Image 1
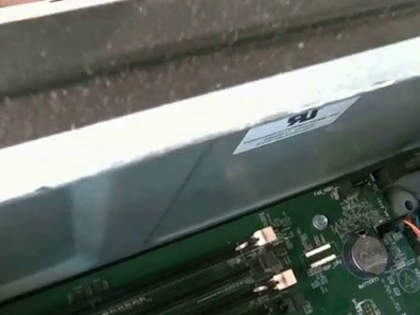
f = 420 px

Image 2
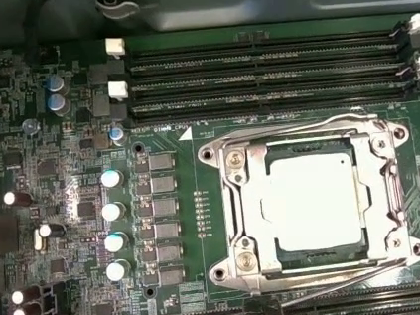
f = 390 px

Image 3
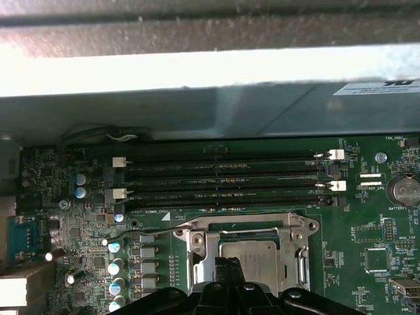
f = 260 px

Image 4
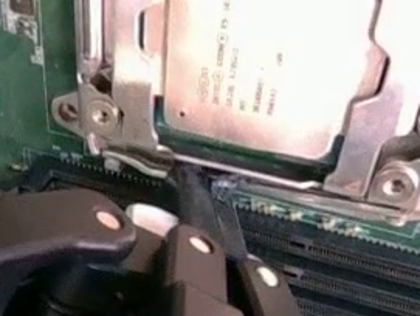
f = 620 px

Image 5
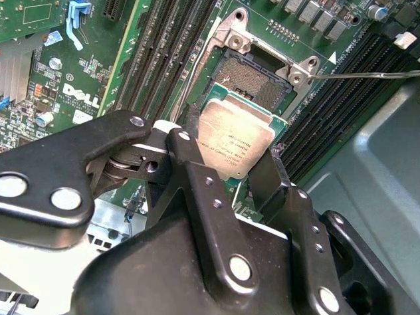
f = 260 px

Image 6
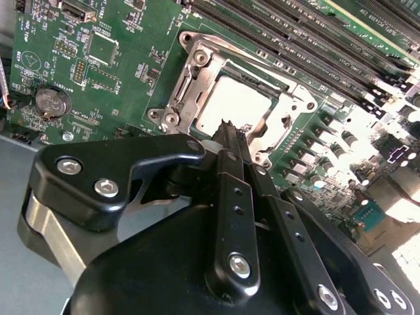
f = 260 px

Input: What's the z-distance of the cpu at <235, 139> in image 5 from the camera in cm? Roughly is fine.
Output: 14
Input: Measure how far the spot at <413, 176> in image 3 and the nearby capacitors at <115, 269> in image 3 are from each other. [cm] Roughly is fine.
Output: 21
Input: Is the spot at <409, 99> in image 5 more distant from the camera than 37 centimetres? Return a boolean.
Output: False
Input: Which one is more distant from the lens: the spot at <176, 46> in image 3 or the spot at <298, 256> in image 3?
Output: spot at <298, 256> in image 3
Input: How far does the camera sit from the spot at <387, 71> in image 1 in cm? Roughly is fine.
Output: 6
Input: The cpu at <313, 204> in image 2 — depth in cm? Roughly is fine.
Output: 17
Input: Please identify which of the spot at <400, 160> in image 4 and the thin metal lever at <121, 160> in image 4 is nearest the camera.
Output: spot at <400, 160> in image 4
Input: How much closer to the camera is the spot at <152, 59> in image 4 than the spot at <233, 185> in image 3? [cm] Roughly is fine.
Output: 5
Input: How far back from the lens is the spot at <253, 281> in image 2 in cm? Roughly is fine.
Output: 18
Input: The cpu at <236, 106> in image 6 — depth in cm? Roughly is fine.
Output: 17
